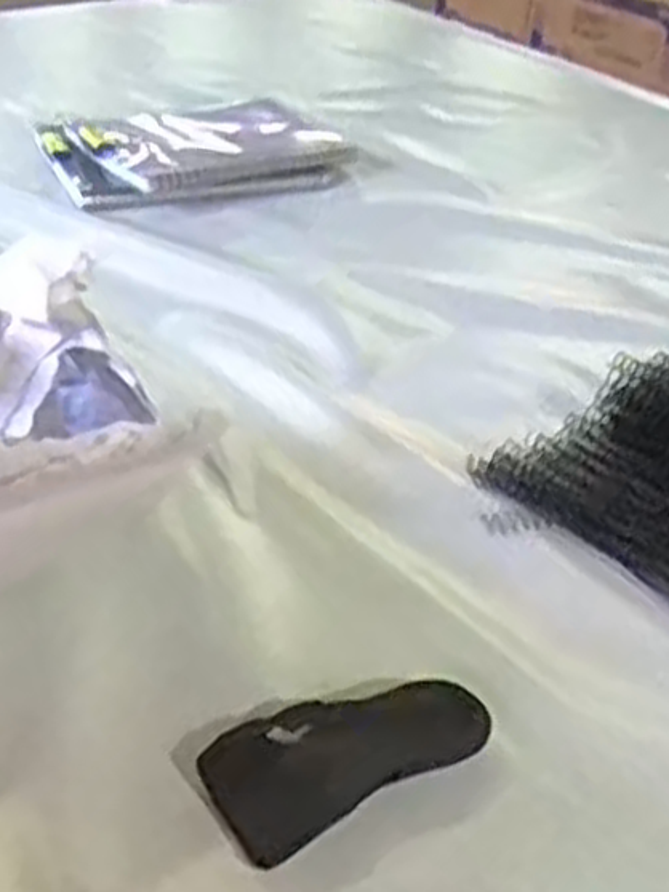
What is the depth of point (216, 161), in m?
0.99
